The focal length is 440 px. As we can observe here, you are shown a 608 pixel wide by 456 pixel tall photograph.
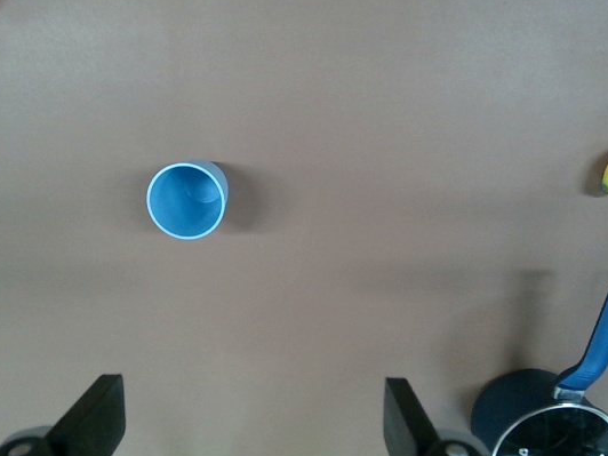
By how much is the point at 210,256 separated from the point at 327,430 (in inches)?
12.39

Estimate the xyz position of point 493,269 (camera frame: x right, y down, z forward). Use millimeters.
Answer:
(247, 54, 586)

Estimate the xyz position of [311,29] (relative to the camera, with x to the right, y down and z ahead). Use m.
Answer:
(0.008, -0.224, 0.496)

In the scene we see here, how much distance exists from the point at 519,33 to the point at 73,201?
56.6cm

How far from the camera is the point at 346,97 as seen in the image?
20.40 inches

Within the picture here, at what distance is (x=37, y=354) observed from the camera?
602 mm

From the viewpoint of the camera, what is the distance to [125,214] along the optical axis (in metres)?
0.549

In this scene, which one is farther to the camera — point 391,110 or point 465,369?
point 465,369

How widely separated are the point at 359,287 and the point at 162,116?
1.074 feet

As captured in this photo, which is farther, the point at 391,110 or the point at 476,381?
the point at 476,381

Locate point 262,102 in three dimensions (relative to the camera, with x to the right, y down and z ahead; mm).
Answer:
(-49, -147, 517)

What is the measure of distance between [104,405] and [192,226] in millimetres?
355

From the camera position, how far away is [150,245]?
56.2 cm

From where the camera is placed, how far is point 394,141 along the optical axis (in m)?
0.534

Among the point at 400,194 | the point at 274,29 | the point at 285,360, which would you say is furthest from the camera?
the point at 285,360

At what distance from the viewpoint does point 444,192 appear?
554 millimetres

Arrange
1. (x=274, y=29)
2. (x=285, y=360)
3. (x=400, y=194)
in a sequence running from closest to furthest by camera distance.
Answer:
(x=274, y=29) → (x=400, y=194) → (x=285, y=360)

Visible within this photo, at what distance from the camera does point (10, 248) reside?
557 mm

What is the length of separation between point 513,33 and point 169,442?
711 mm

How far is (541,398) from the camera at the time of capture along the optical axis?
562 millimetres

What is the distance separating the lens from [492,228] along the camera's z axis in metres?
0.569

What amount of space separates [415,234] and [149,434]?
48.2cm

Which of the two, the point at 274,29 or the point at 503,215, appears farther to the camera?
the point at 503,215
